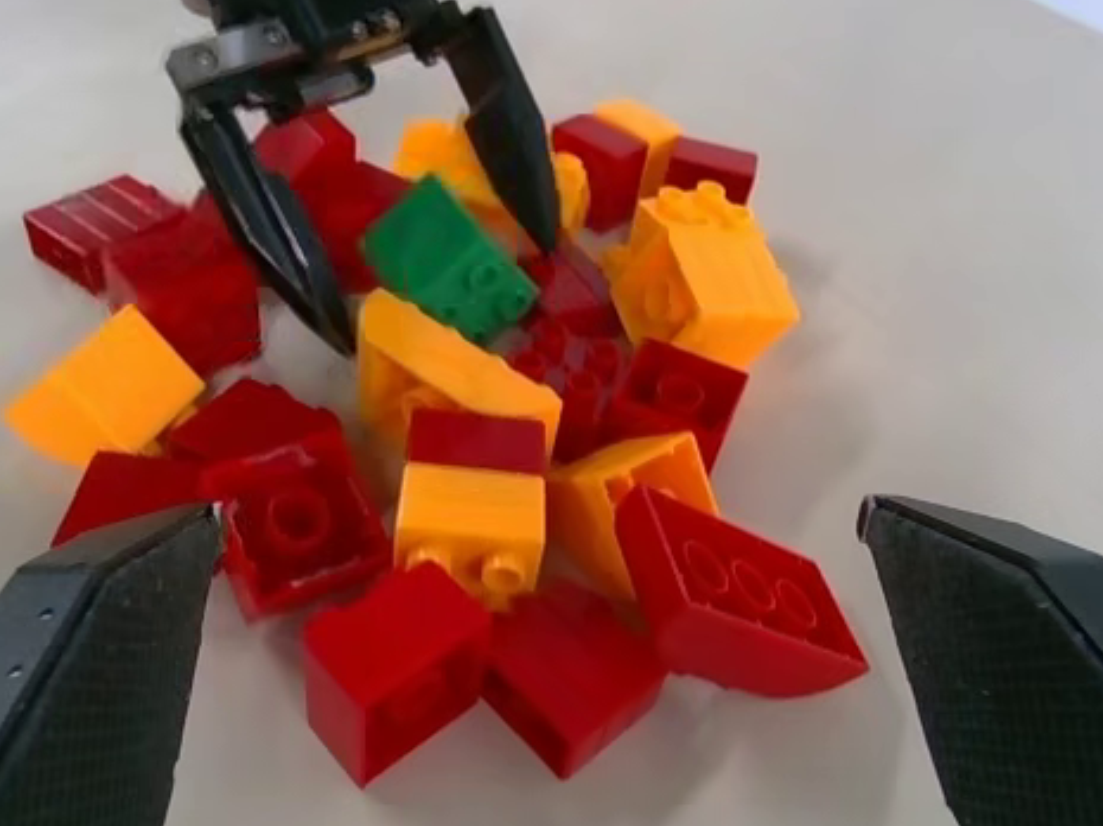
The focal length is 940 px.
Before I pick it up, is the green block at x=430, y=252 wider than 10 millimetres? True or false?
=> true
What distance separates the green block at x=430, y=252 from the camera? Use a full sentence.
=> The green block at x=430, y=252 sits 24.0 centimetres from the camera.
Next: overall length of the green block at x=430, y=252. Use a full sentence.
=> The object referred to as the green block at x=430, y=252 is roughly 4.2 centimetres long.
